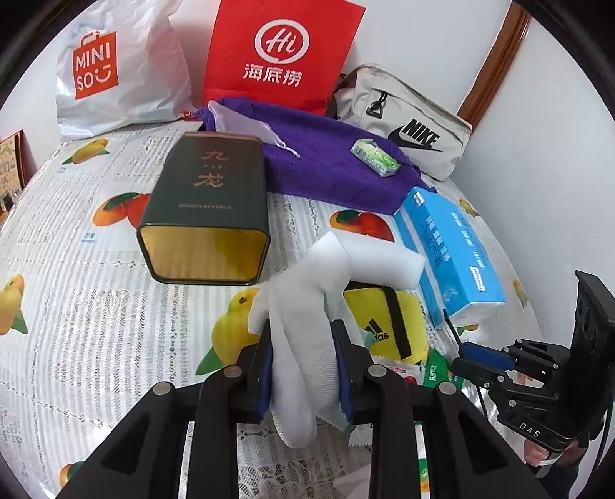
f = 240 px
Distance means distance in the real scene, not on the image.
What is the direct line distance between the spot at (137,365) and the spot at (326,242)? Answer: 14.3 centimeters
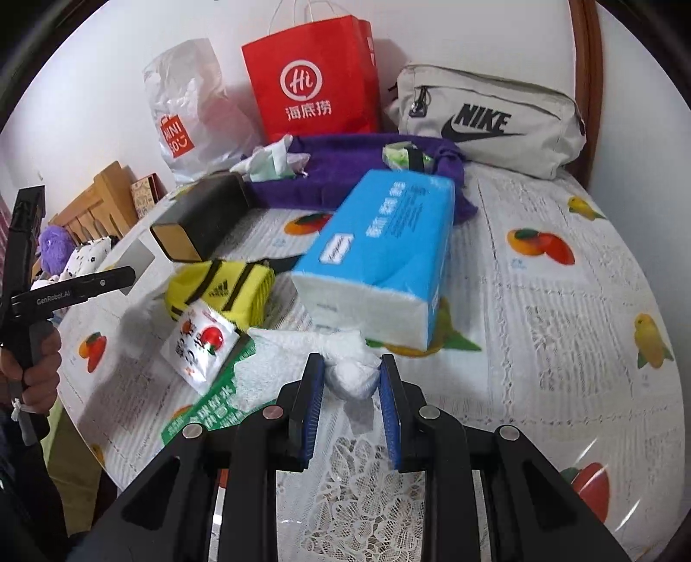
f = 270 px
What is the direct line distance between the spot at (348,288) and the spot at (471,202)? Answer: 22.7 centimeters
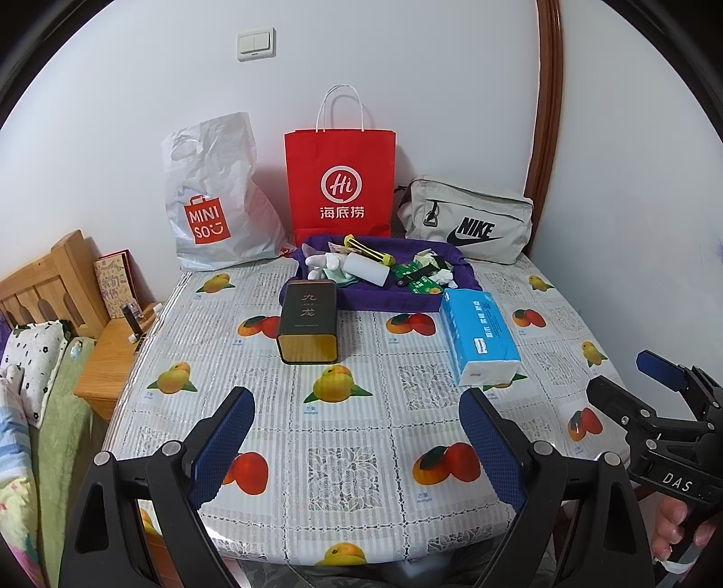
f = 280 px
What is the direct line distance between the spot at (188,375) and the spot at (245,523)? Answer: 23.5 centimeters
